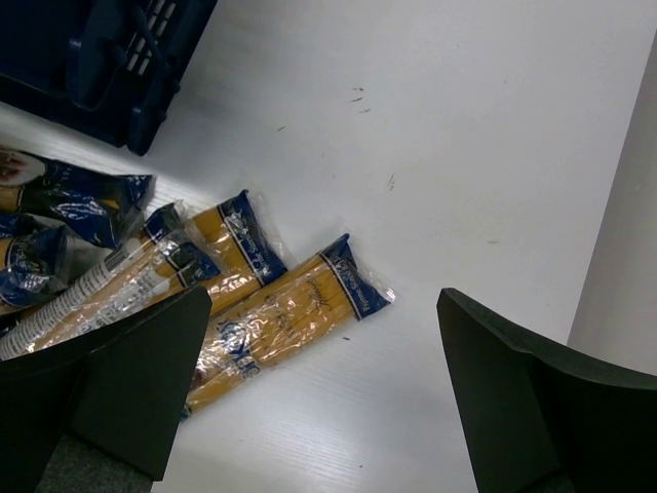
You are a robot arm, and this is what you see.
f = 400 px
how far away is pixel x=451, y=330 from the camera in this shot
132 mm
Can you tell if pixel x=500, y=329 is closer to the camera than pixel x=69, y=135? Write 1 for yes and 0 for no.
1
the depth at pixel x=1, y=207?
308 mm
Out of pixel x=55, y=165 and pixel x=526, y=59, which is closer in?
pixel x=55, y=165
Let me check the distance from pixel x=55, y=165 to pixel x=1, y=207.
50 mm
